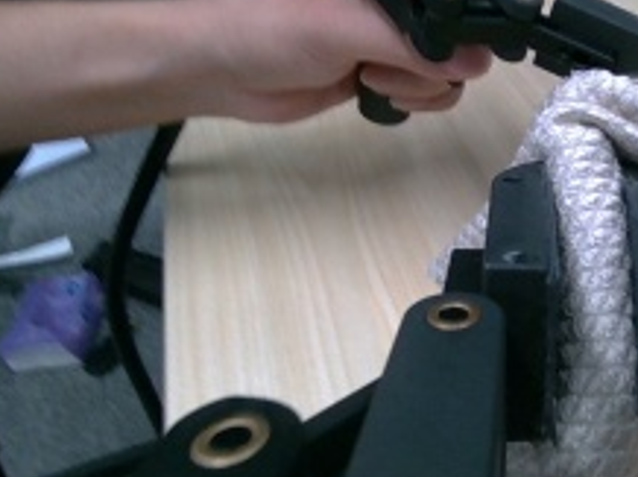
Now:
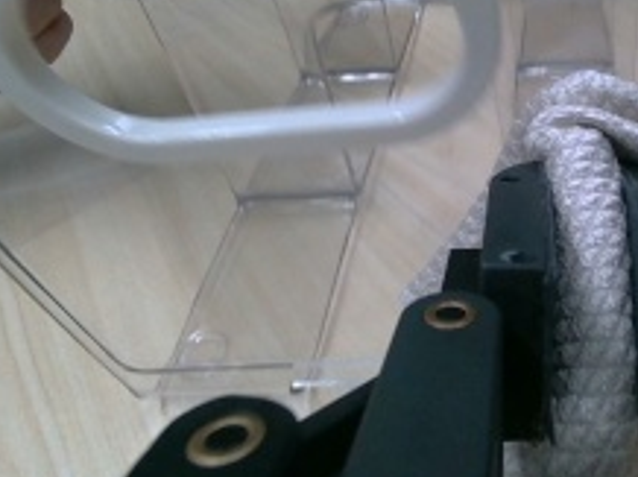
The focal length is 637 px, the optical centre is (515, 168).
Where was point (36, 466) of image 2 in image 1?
out of view
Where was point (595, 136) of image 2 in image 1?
moved
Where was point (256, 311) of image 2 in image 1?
hidden
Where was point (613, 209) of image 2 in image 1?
moved
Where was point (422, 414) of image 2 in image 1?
on the gripper
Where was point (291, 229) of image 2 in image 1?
out of view
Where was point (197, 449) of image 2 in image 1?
on the gripper
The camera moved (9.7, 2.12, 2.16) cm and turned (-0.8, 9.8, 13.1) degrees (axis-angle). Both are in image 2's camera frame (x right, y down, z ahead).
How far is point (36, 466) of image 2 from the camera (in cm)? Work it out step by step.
Same point in image 1: out of view, so can't triangulate
Estimated depth: about 17.1 cm
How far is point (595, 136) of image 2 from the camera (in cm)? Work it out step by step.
Same point in image 1: it moved, so can't triangulate
Estimated depth: about 10.2 cm
